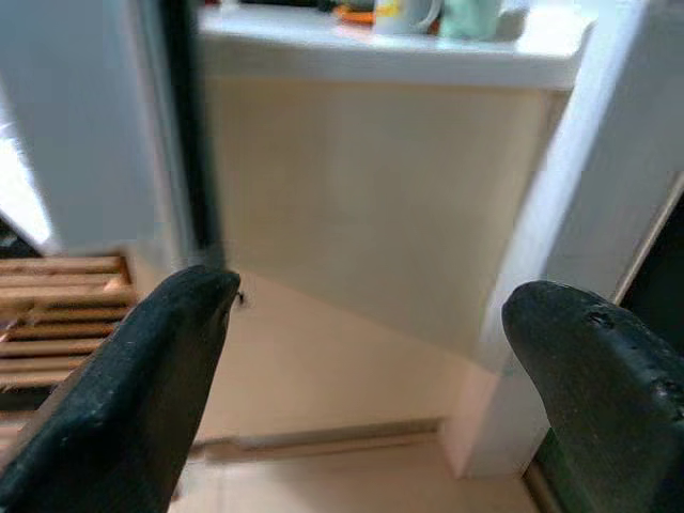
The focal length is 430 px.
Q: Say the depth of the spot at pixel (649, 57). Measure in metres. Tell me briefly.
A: Along the camera's viewing axis, the spot at pixel (649, 57) is 0.42 m out.
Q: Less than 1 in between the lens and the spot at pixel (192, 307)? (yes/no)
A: No
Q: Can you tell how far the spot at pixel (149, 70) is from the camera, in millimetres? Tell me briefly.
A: Seen from the camera, the spot at pixel (149, 70) lies at a depth of 231 mm.
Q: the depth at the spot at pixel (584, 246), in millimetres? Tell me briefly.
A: The camera is separated from the spot at pixel (584, 246) by 544 mm.
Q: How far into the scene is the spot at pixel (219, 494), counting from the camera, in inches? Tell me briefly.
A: Measured from the camera, the spot at pixel (219, 494) is 32 in away.
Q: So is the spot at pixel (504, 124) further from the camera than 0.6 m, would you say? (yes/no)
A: No
